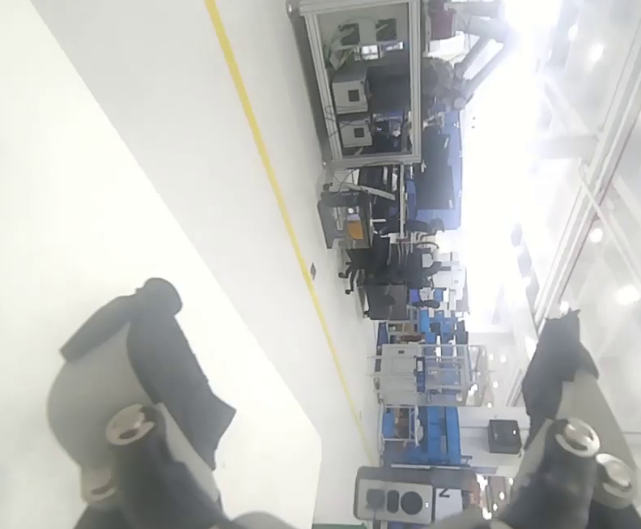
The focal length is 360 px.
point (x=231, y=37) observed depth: 2.047 m.
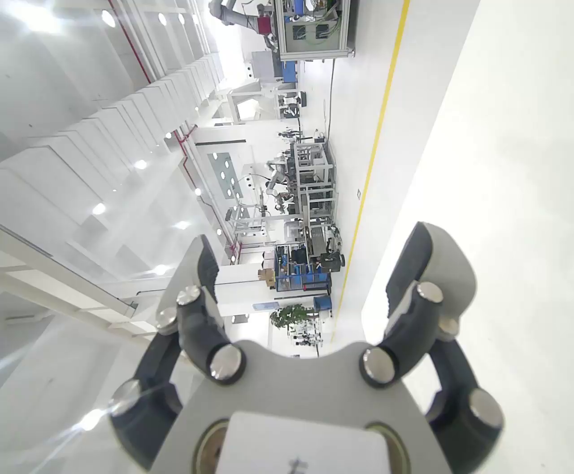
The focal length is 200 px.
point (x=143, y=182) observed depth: 4.716 m.
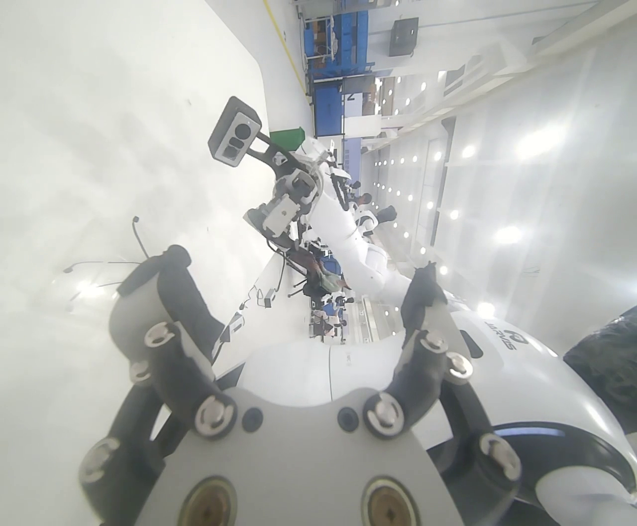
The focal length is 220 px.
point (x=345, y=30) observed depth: 4.280 m.
